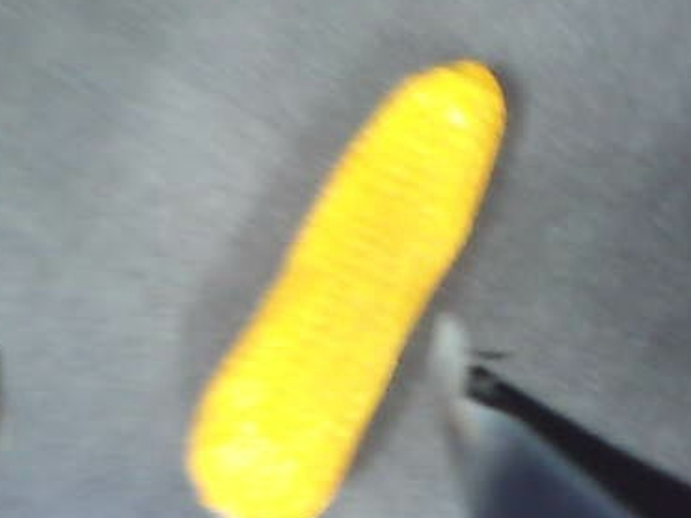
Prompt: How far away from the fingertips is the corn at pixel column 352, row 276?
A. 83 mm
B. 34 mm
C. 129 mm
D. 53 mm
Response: A

